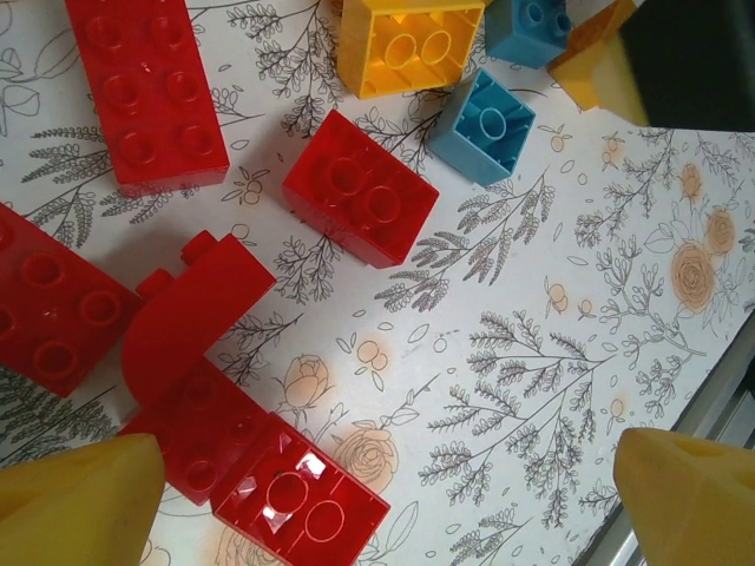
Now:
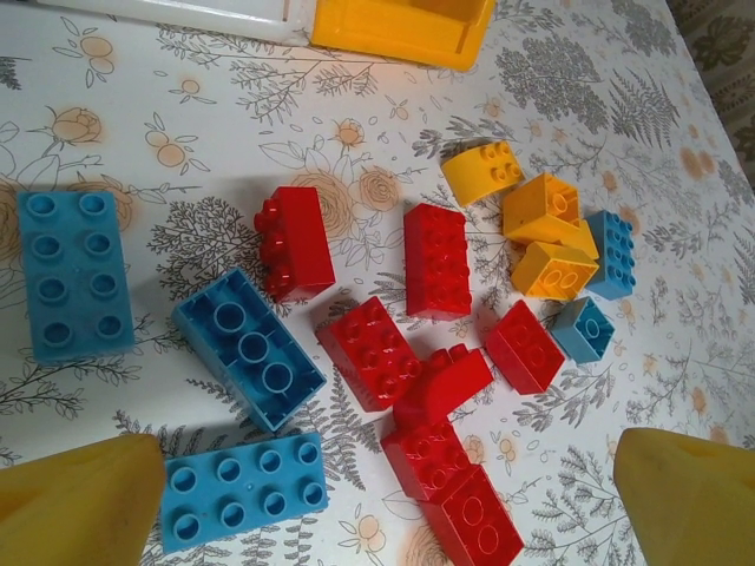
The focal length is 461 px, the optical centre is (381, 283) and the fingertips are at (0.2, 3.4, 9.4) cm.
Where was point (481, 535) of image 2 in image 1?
[311, 519]
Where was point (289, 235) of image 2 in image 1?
out of view
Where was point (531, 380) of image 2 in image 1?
[374, 250]
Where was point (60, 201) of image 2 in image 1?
out of view
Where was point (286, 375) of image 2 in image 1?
out of view
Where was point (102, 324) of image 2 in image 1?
out of view
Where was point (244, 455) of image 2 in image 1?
out of view
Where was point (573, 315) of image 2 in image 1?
[457, 109]
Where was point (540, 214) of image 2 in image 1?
out of view
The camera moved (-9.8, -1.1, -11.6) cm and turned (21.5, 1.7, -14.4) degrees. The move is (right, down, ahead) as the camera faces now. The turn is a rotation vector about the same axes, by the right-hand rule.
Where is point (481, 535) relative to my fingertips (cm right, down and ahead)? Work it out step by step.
Same point in image 1: (311, 519)
Lens distortion: small
With the camera's turn undone = (311, 519) rotated by (-21.5, -1.7, 14.4) degrees = (169, 766)
Parallax in x = 169 - 481 = -312 px
Pixels from centre = 169 - 381 = -212 px
Depth = (focal length · move right - pixels from centre · move ahead) / parallax = (461 · (-9.8) - (-212) · (-11.6)) / (-312) = (-4517.8 - 2459.2) / (-312) = -6977 / (-312) = 22.4 cm
Right of the camera ≈ 4.9 cm
Down from the camera ≈ 12.4 cm
Offset = (right, down, depth) - fingertips = (4.9, 12.4, 22.4) - (0.2, 3.4, 9.4) = (4.7, 9.0, 13.0) cm
Would the fingertips close on that exact spot? no
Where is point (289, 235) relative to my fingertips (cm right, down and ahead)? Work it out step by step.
Same point in image 1: out of view, so can't triangulate
Estimated depth ≈ 20.4 cm
Right of the camera = (x - centre x) · depth / focal length = (289 - 381) · 20.4 / 461 = -4.1 cm
Down from the camera = (y - centre y) · depth / focal length = (235 - 283) · 20.4 / 461 = -2.1 cm
Offset = (right, down, depth) - fingertips = (-4.1, -2.1, 20.4) - (0.2, 3.4, 9.4) = (-4.3, -5.5, 11.0) cm
Would the fingertips close on that exact spot? no
